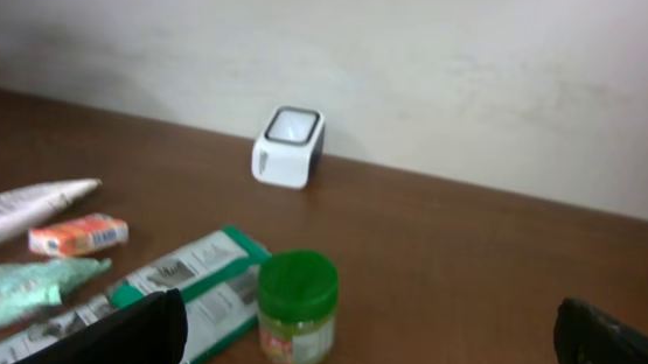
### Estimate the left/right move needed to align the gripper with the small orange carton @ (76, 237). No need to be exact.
My estimate is 30 cm to the left.

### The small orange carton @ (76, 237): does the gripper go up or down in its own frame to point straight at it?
Move down.

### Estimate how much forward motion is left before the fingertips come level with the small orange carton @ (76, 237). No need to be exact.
25 cm or so.

